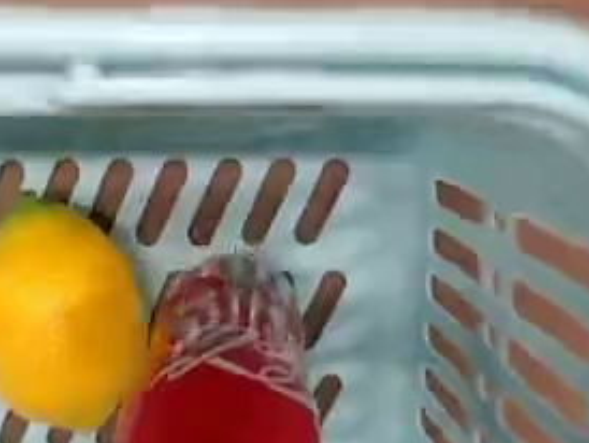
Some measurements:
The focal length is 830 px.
- Need the camera-distance difference: the yellow fruit at (54,310) minus the blue basket at (211,41).
A: 22.8 inches B: 47.7 inches C: 10.9 inches D: 5.2 inches
- D
- How far off is the blue basket at (211,41) from the spot at pixel (340,375)?
A: 9.0 inches B: 4.5 inches
- A
- Find the depth of the spot at pixel (375,317).
A: 14.0 inches B: 7.8 inches
- A
- how much farther is the spot at pixel (340,375) compared to the spot at pixel (91,20)
A: 8.0 inches B: 4.3 inches
- A
- Give the depth of the spot at pixel (306,278) relative to the camera.
A: 25.6 inches B: 13.8 inches
- B
- The spot at pixel (44,13) is how far from the camera?
A: 6.1 inches B: 3.9 inches
- A
- In this image, which is closer: the spot at pixel (138,312) or the spot at pixel (274,39)?
A: the spot at pixel (138,312) B: the spot at pixel (274,39)
- B
